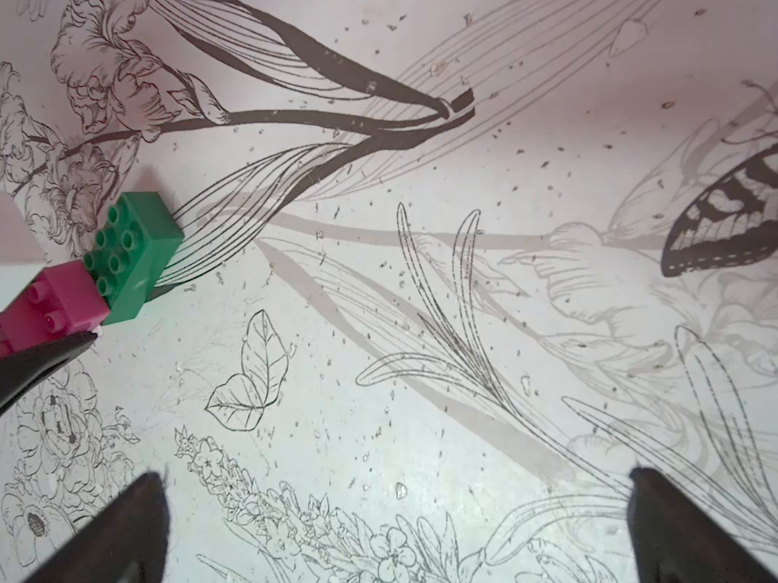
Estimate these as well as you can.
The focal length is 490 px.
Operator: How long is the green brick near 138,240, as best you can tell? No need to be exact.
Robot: I'd put the green brick near 138,240 at 5 centimetres.
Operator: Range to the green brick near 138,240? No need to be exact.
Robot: The depth is 24 centimetres.
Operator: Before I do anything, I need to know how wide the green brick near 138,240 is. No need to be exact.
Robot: 4 centimetres or so.
